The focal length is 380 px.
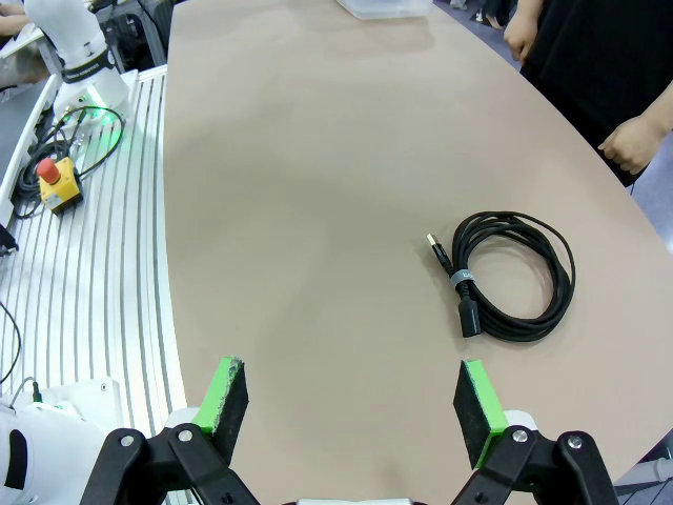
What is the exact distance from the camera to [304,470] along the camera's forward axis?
10.57 inches

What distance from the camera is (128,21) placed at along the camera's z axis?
1862 mm

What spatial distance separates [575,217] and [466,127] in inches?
7.41

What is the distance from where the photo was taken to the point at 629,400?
0.283 m

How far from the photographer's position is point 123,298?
1.658 feet

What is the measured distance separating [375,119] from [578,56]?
479 millimetres

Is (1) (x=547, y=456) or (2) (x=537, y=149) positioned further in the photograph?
(2) (x=537, y=149)

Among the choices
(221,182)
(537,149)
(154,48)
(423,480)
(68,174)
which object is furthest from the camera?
(154,48)

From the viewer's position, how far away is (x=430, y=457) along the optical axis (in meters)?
0.273

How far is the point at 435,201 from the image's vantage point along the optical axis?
408 millimetres

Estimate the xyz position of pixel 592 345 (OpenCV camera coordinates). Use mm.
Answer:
(255, 85, 316)

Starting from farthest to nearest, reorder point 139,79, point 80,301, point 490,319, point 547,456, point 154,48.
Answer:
point 154,48
point 139,79
point 80,301
point 490,319
point 547,456

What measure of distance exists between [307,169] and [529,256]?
267mm

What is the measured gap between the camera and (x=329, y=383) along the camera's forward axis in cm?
30.7

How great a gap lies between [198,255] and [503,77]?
1.829 feet

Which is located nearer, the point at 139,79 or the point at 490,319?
the point at 490,319

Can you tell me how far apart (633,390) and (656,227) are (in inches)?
74.54

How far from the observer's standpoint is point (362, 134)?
46.6cm

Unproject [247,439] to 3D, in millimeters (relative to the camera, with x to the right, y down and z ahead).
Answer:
(-74, 146, 281)

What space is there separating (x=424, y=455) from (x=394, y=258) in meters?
0.186

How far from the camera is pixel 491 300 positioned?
0.345 meters

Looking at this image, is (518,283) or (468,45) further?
(468,45)

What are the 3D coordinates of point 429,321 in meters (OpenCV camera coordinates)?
(0.082, 0.055, 0.335)
